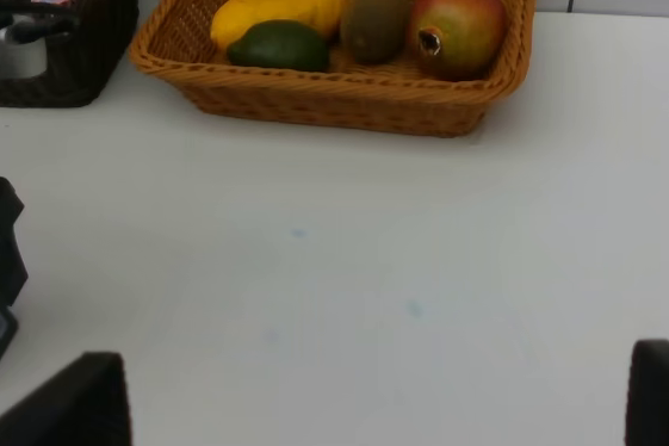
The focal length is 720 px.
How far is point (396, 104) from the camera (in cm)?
52.5
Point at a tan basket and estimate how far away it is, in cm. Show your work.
Pixel: (383, 97)
Endpoints: (142, 27), (529, 46)
Apparent size = √((529 - 142)² + (46 - 27)²) = 387 px
Real size ≈ 29.5 cm
Depth = focal length × real size / apparent size = 720 × 29.5 / 387 = 54.9 cm
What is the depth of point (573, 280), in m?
0.455
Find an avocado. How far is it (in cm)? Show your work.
Pixel: (272, 43)
Endpoints: (236, 41), (327, 48)
Apparent size = √((327 - 236)² + (48 - 41)²) = 91 px
Real size ≈ 7.4 cm
Depth = focal length × real size / apparent size = 720 × 7.4 / 91 = 58.5 cm
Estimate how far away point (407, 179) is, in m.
0.529
